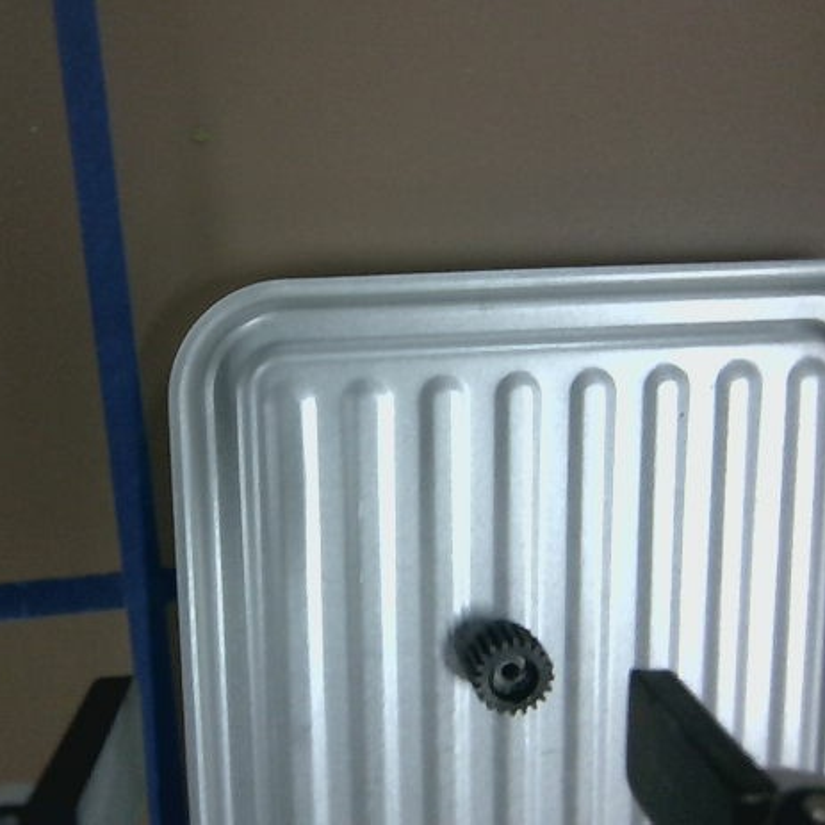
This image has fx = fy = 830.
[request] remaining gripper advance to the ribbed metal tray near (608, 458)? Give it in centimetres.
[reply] 6.8
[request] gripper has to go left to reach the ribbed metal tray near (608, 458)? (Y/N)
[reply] N.
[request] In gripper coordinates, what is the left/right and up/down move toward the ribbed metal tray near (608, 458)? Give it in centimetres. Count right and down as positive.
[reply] (6.7, -3.4)
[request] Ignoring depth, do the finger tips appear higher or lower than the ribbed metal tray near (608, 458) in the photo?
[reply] Lower.
